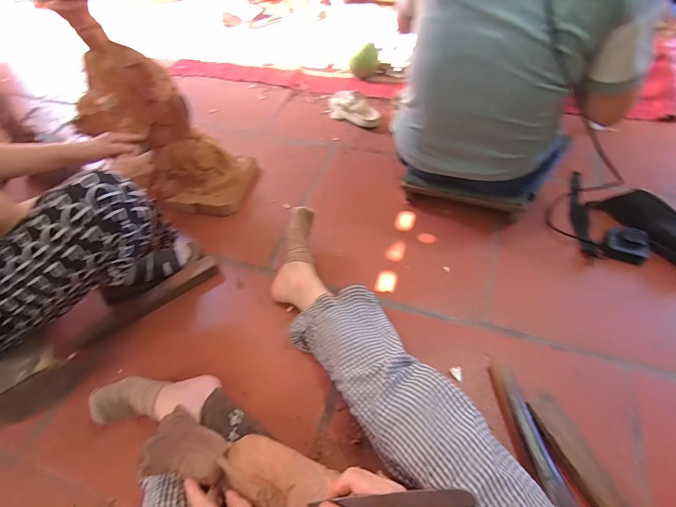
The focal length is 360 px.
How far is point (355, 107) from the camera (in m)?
1.216
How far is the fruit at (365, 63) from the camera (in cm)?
139.2
